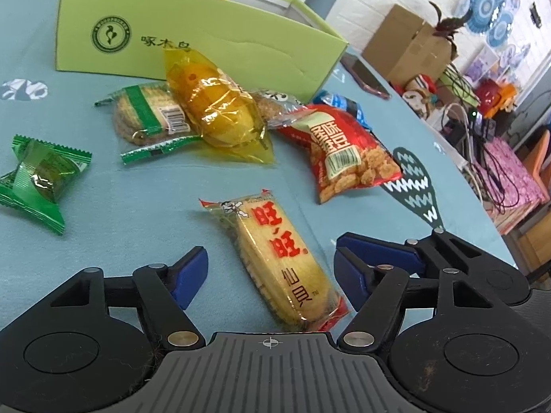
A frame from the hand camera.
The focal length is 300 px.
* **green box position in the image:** <196, 40>
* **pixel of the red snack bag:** <342, 152>
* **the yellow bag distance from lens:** 20 centimeters
